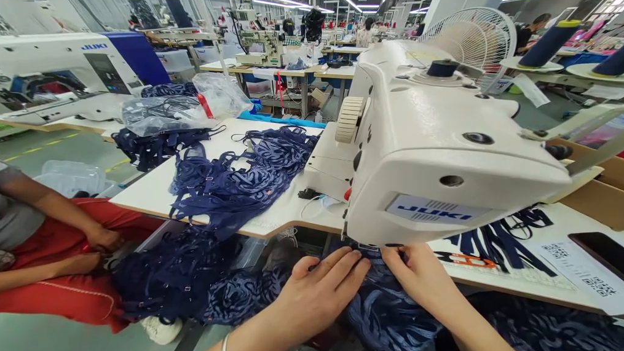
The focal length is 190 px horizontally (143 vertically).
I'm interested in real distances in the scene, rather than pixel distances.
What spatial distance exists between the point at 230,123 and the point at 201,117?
0.106m

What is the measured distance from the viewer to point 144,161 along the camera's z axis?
0.680 meters

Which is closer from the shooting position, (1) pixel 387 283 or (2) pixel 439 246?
(1) pixel 387 283

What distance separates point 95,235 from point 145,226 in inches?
5.70

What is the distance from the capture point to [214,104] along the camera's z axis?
2.644 feet

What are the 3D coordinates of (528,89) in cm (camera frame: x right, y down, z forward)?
(56.5, -29.9, 51.8)

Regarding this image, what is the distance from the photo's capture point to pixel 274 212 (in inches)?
18.25

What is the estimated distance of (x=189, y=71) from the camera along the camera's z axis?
373.1 cm

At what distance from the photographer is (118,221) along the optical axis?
774mm

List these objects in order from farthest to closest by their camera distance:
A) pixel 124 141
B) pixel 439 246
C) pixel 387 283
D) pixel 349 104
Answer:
1. pixel 124 141
2. pixel 439 246
3. pixel 387 283
4. pixel 349 104

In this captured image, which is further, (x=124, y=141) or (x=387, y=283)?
(x=124, y=141)

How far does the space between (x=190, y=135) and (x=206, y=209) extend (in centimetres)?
39.9

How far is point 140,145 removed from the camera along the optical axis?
2.183 ft

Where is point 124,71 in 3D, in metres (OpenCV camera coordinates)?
(-0.771, -0.563, 0.770)

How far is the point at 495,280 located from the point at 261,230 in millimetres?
466

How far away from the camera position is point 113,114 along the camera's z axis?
32.84 inches

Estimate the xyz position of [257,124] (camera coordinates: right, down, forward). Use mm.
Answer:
(-225, -276, 783)

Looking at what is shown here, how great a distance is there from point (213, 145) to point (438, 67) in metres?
0.686

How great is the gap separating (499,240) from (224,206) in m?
0.611

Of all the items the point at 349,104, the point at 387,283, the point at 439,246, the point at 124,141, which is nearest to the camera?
the point at 349,104

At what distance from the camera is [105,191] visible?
1.146 meters

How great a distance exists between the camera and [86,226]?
695 millimetres
